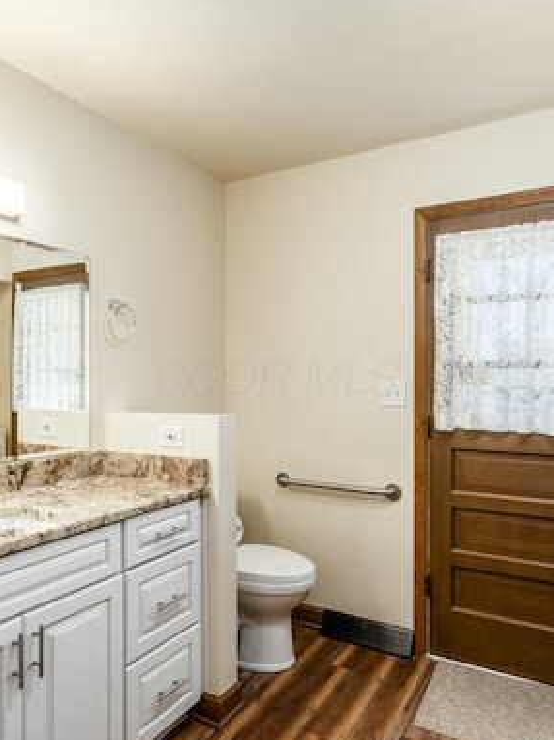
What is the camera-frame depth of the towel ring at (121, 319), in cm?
250.0
